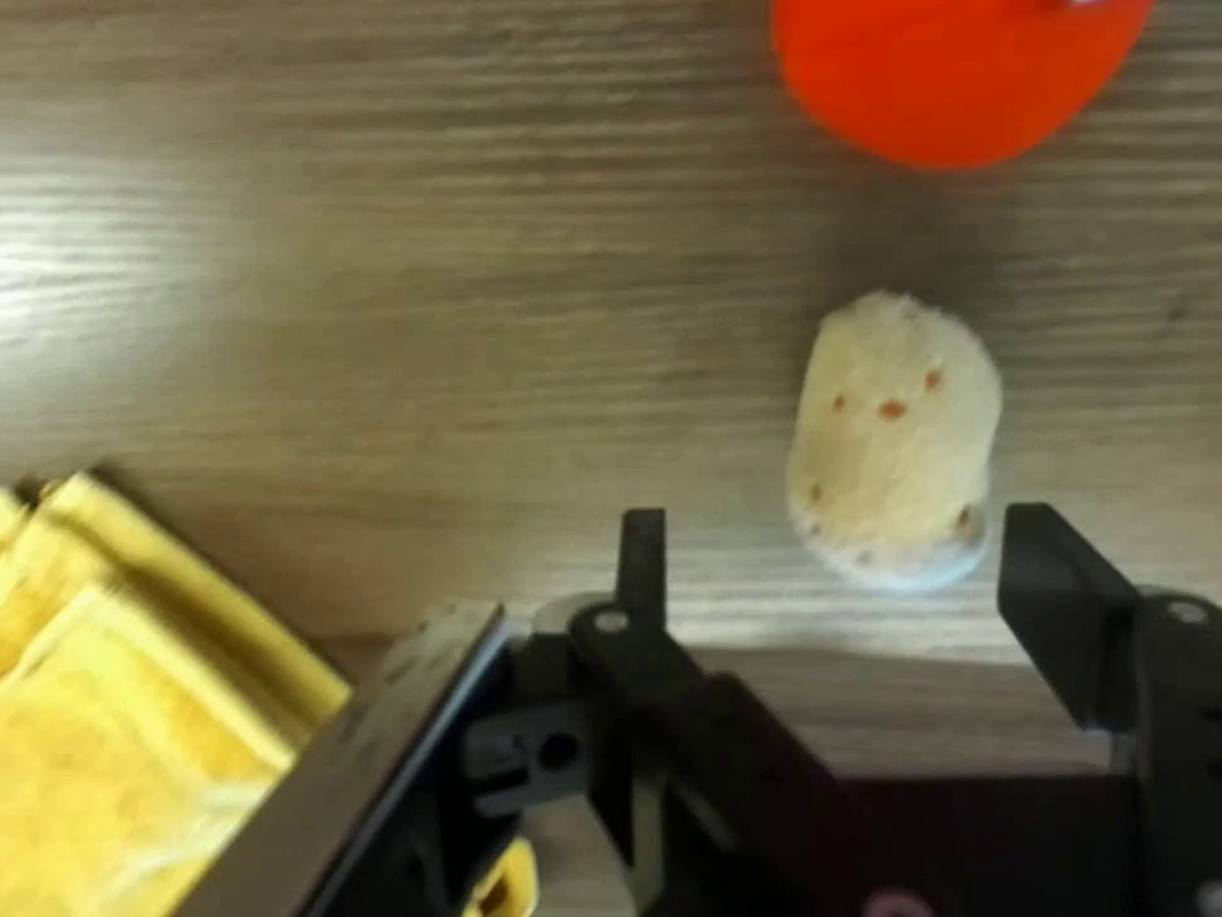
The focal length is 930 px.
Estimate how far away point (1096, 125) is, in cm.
16.2
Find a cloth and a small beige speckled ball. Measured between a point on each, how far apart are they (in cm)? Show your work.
Cloth: at (65, 753), depth: about 25.2 cm
Small beige speckled ball: at (891, 441), depth: about 16.2 cm
Difference across the image: about 21.9 cm
Depth difference = 25.2 - 16.2 = 9.0 cm
Straight-line distance = sqrt(difference across the image^2 + depth difference^2) = sqrt(21.9^2 + 9.0^2) = 23.7 cm
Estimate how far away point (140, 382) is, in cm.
21.8
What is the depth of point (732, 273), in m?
0.185
